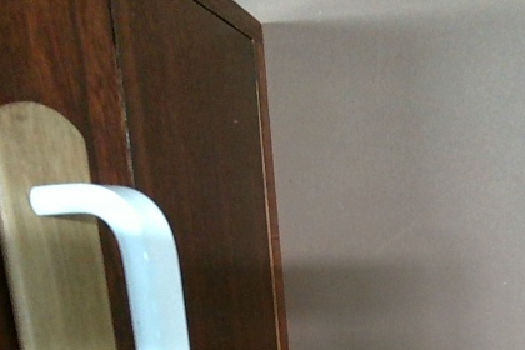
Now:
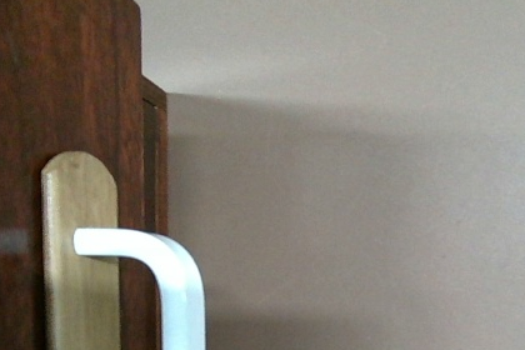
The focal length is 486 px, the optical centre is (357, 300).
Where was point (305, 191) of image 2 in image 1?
[425, 119]
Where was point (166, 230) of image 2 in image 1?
[273, 180]
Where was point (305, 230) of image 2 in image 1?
[427, 165]
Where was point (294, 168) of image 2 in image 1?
[411, 93]
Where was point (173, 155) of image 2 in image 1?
[274, 94]
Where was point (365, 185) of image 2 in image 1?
[497, 104]
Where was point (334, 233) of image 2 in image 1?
[461, 164]
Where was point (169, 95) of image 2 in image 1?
[265, 26]
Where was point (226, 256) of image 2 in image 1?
[341, 202]
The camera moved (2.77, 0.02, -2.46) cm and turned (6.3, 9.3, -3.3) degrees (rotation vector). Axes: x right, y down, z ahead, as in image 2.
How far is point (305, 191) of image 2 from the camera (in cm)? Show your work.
Same point in image 1: (425, 119)
Lens distortion: small
Corrected for the turn = (425, 119) rotated by (-6.3, -9.3, 3.3) degrees = (353, 181)
Disparity in x = 353 − 305 = 48 px
Pixels from centre = 353 − 357 = -4 px
Depth = (focal length × move right − pixels from centre × move ahead) ÷ disparity = (486 × 2.77 − (-4) × (-2.46)) ÷ 48 = (1346.22 − 9.84) ÷ 48 = 1336.38 ÷ 48 = 27.8 cm
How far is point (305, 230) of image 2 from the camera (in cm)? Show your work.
Same point in image 1: (427, 165)
Lens distortion: small
Corrected for the turn = (427, 165) rotated by (-6.3, -9.3, 3.3) degrees = (353, 224)
Disparity in x = 353 − 305 = 48 px
Pixels from centre = 353 − 357 = -4 px
Depth = (focal length × move right − pixels from centre × move ahead) ÷ disparity = (486 × 2.77 − (-4) × (-2.46)) ÷ 48 = (1346.22 − 9.84) ÷ 48 = 1336.38 ÷ 48 = 27.8 cm
